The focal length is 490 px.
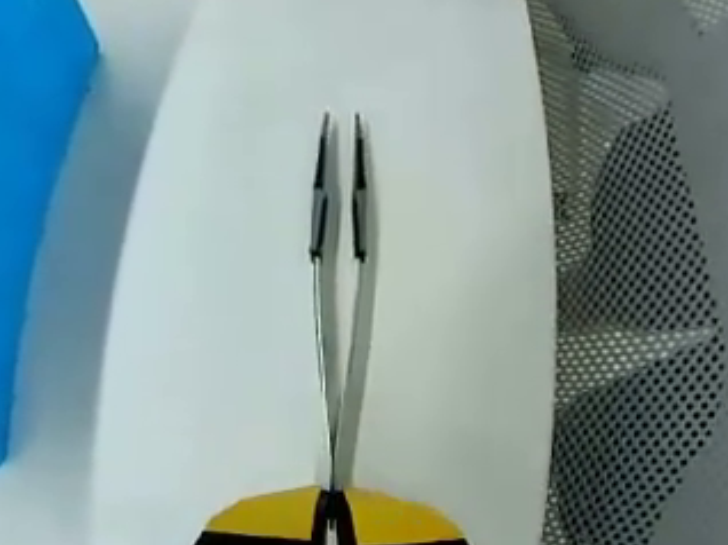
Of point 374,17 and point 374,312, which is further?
point 374,17

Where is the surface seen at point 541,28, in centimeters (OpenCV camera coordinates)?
(9.0, -11.9, 20.6)

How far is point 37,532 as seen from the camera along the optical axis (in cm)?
11.1

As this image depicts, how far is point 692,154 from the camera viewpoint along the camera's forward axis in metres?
0.151

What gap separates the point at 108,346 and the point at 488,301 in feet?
0.377

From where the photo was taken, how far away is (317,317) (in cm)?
13.6

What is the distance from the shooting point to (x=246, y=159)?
14.5 cm

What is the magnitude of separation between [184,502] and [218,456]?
1.8cm

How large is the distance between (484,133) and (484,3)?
0.215ft

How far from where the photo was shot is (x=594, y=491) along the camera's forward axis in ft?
0.457

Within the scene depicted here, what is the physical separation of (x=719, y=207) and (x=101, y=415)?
215 mm

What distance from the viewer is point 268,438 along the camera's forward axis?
0.418 ft

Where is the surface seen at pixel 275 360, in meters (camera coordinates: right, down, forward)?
(-0.025, 0.025, 0.132)

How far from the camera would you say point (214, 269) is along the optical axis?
0.136 metres

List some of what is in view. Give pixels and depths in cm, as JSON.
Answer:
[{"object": "tweezers", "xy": [360, 220], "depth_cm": 14.2}]

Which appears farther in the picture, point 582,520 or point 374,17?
point 374,17

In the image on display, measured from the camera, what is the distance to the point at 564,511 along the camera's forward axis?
0.464 feet
